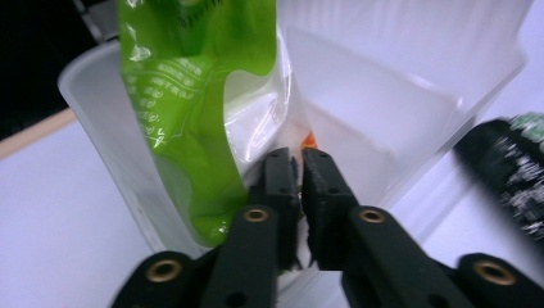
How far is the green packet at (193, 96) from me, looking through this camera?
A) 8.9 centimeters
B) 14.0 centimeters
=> A
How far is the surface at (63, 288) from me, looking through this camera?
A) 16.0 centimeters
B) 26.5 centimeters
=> A
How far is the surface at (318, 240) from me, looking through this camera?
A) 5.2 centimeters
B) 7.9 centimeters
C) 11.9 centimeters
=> B
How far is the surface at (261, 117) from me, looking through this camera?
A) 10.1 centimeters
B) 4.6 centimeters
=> A
